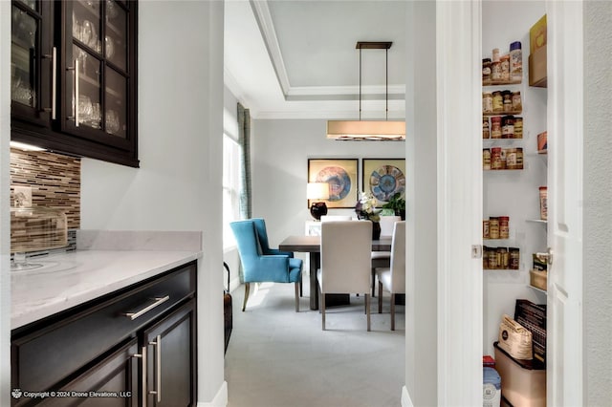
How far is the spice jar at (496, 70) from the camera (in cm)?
181.7
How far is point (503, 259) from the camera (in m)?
1.819
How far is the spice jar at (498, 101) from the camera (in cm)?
180.8
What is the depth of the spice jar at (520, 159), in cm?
180.2
